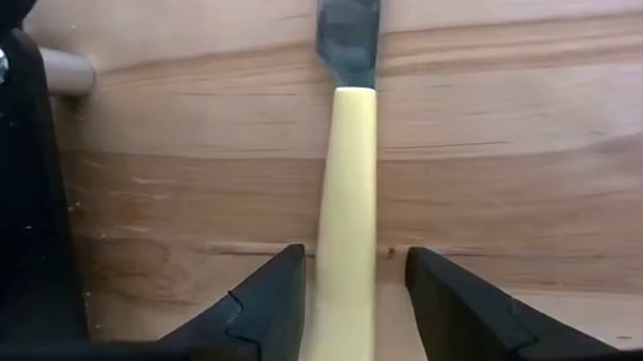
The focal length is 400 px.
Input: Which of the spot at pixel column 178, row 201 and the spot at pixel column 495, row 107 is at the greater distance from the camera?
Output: The spot at pixel column 178, row 201.
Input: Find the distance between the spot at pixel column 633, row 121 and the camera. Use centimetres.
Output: 9.2 centimeters.
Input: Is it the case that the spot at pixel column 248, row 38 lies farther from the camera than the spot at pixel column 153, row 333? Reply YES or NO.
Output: NO.
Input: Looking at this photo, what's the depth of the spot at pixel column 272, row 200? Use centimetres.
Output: 11.5 centimeters.
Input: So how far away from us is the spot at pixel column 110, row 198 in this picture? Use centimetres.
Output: 12.6 centimeters.
